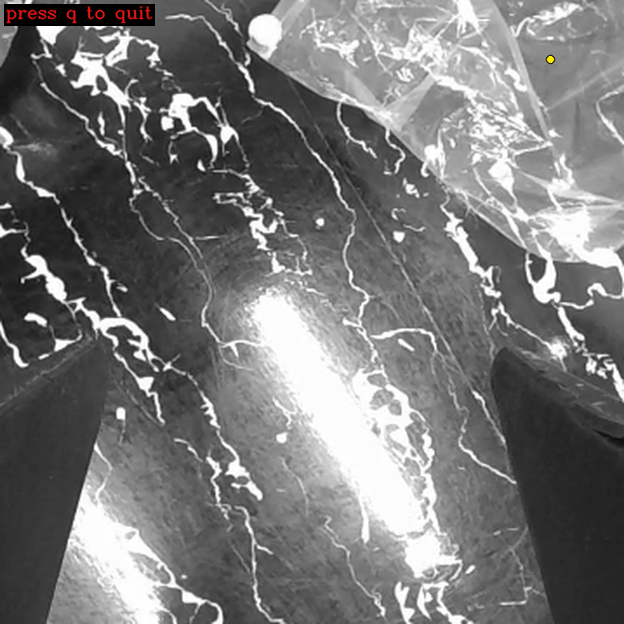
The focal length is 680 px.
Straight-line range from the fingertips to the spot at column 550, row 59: 36 cm.
